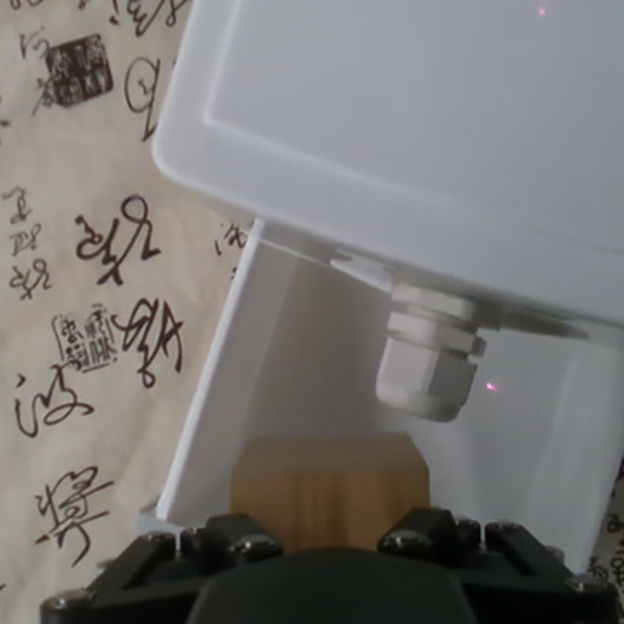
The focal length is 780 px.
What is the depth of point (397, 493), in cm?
15.1
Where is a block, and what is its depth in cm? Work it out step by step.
Location: (328, 487)
Edges: (230, 497), (428, 489)
Size in pixels = √((428 - 230)² + (497 - 489)²) = 198 px
True size ≈ 3.8 cm
Distance = focal length · true size / size in pixels = 780 · 3.8 / 198 = 15.0 cm
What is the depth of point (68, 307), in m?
0.384
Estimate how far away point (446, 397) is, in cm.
20.7
